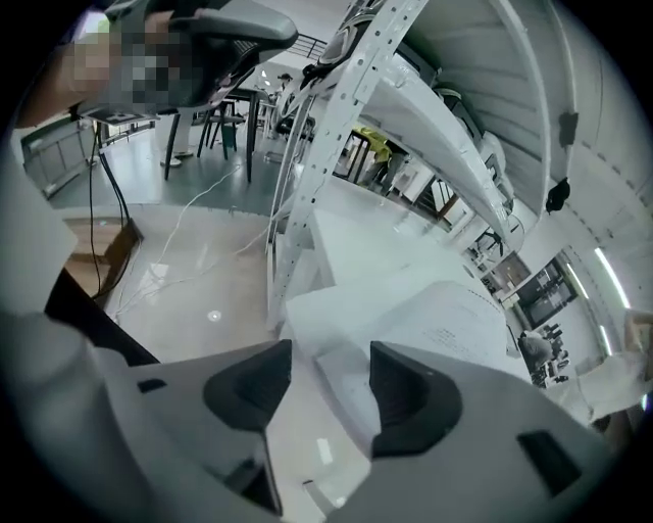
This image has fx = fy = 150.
[request] Camera-to-pages seen at (x=449, y=327) range? Reply in plain English.
[reply] 6.5 inches.
[request] For this image, determine the depth of the point at (x=406, y=214). Reply in plain English.
[reply] It's about 39.7 inches away.
[request] Which object lies further away from the lens, the point at (x=416, y=233) or the point at (x=258, y=235)? Reply in plain English.
[reply] I'd go with the point at (x=258, y=235).
[request] depth of the point at (x=255, y=298)
Reply in plain English.
[reply] It's 33.6 inches away.
[request] please estimate depth for the point at (x=283, y=296)
Reply in plain English.
[reply] Approximately 19.0 inches.
